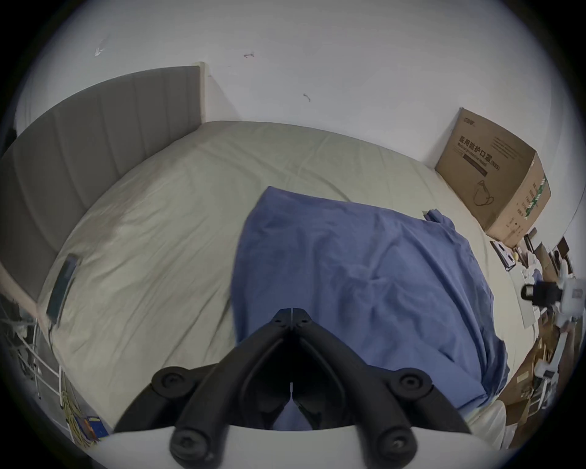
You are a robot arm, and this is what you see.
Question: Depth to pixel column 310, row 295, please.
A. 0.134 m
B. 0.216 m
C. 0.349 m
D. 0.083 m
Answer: B. 0.216 m

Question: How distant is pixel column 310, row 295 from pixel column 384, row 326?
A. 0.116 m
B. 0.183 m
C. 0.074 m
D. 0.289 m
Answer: A. 0.116 m

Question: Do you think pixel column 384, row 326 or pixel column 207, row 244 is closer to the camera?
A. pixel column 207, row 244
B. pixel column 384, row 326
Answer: B. pixel column 384, row 326

